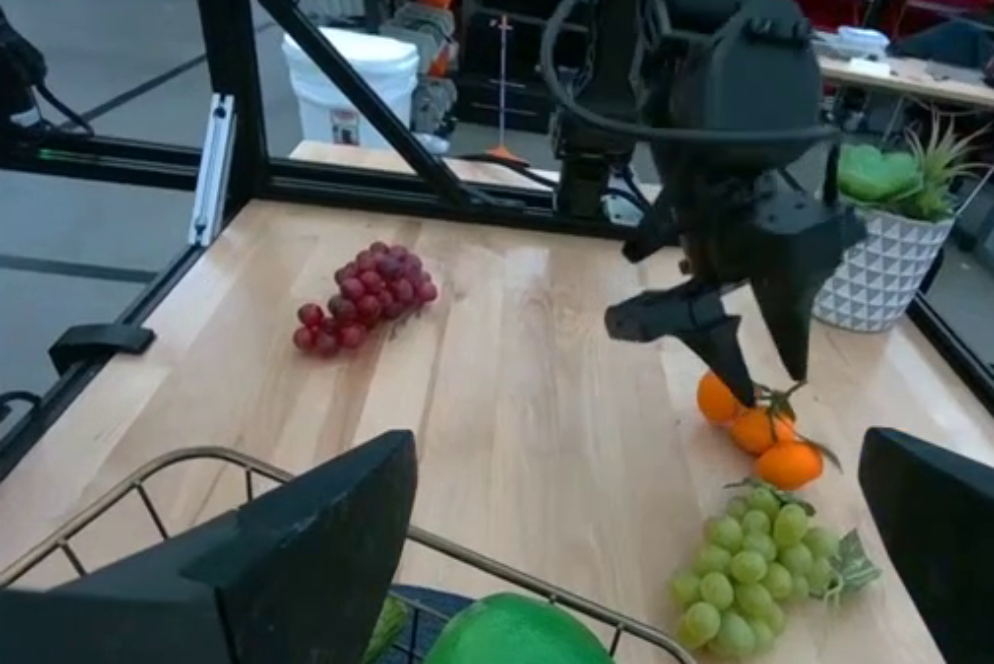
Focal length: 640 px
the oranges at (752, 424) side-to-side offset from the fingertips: 11.7 centimetres right
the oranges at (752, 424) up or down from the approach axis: down
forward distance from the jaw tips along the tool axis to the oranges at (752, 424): 31.5 centimetres
